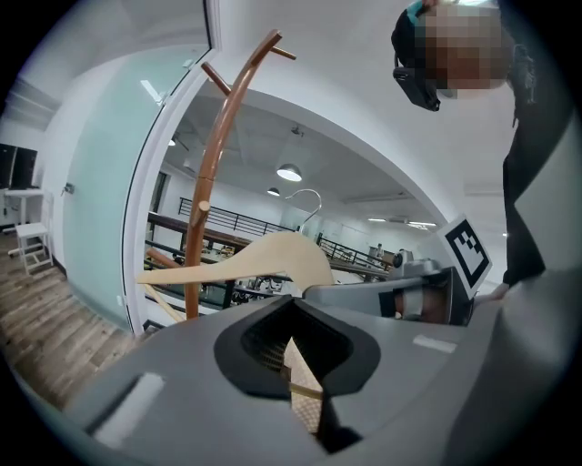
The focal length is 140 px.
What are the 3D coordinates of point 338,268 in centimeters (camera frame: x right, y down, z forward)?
(46.8, 36.1, 128.8)

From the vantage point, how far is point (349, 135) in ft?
3.657

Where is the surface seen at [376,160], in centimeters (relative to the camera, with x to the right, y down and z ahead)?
(99.8, -82.8, 134.3)

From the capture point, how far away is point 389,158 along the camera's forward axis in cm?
124.4

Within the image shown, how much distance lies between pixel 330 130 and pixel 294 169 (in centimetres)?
159.1

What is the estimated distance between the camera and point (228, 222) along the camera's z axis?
271.33 inches

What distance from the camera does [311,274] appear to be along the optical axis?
5.72 inches

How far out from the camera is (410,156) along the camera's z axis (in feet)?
4.527

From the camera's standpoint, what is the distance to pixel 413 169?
1.400 metres

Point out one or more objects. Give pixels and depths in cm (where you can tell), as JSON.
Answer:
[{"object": "metal hook", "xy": [320, 206]}, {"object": "brown coat rack", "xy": [208, 171], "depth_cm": 23.1}, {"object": "pale wooden hanger", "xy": [263, 259]}, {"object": "frosted glass partition", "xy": [99, 182]}]

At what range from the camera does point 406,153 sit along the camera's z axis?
53.38 inches

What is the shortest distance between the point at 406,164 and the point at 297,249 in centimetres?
210.8

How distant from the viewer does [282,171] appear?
2.723 metres

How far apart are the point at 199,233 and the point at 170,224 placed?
950 millimetres
